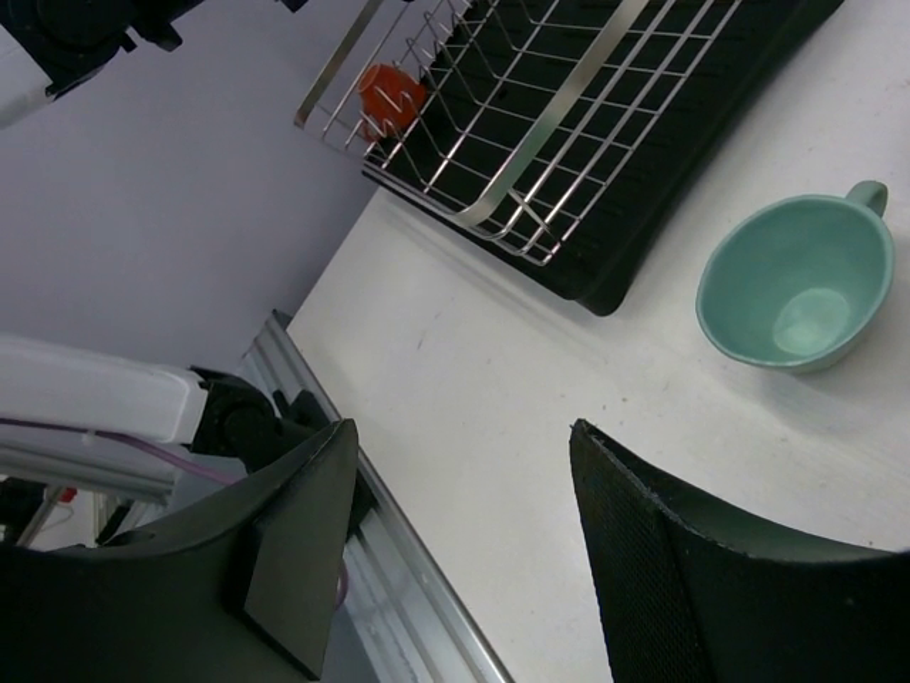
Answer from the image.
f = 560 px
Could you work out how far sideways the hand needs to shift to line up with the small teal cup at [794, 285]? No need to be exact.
right: 19 cm
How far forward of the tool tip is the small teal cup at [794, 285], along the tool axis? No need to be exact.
around 15 cm
